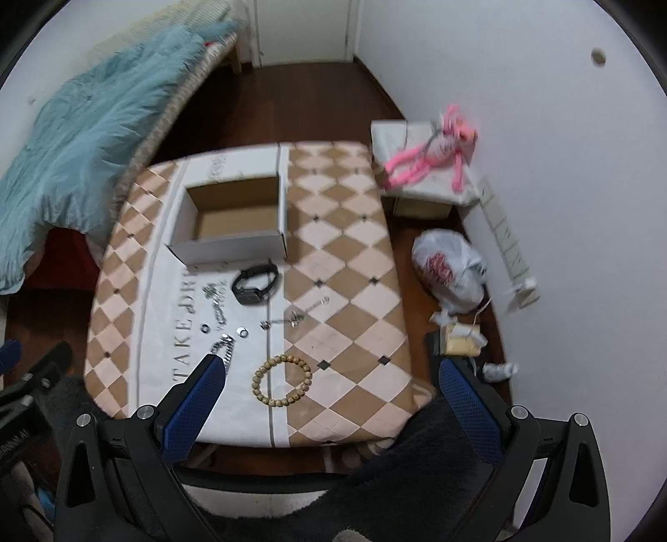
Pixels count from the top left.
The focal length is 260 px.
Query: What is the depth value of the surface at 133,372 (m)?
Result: 0.304
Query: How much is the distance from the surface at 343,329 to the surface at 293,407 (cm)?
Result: 12.8
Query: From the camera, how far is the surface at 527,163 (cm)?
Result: 49.7
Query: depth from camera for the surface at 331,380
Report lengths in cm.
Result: 32.9
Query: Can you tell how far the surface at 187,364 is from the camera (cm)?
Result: 32.2
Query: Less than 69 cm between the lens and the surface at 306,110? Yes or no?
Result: No
